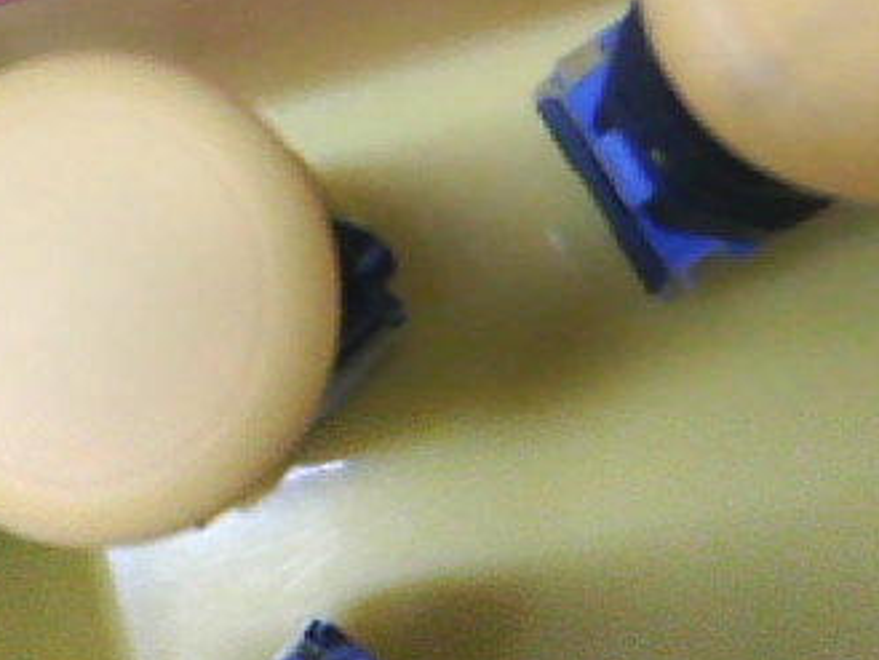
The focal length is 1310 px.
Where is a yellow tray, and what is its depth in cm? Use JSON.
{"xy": [746, 557], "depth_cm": 16.8}
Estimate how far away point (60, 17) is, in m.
0.151
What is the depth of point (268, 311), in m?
0.098
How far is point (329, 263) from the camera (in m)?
0.101
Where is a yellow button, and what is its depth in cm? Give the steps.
Location: (97, 265)
Edge pixels: (98, 54), (98, 543)
Apparent size = 543 − 54 = 489 px
Physical size ≈ 3.7 cm
Depth = focal length × physical size ÷ apparent size = 1310 × 3.7 ÷ 489 = 9.9 cm
